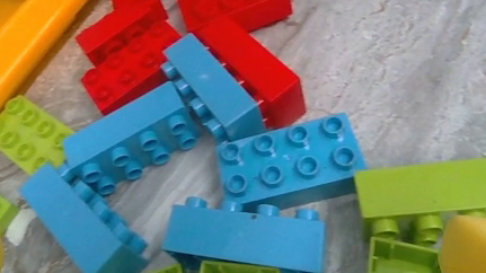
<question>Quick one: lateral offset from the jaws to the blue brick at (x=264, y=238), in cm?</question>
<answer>Estimate: 1.8 centimetres right.</answer>
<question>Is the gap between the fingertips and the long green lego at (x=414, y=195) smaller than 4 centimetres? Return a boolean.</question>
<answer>False</answer>
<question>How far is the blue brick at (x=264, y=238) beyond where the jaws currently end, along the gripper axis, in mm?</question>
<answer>About 57 millimetres along the axis.</answer>
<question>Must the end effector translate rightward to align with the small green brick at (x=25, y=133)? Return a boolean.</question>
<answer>False</answer>
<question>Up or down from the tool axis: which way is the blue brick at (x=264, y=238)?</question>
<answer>In the gripper's frame, the vertical direction toward the blue brick at (x=264, y=238) is down.</answer>
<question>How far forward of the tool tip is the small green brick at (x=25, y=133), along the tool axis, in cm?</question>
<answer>14.1 centimetres ahead.</answer>
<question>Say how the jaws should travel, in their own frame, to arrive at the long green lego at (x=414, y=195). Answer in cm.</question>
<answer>Move the gripper 7.3 centimetres right, 4.0 centimetres down and 6.1 centimetres forward.</answer>
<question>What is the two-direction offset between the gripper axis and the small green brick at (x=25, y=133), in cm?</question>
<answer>You'd move 10.9 centimetres left and 6.6 centimetres down.</answer>
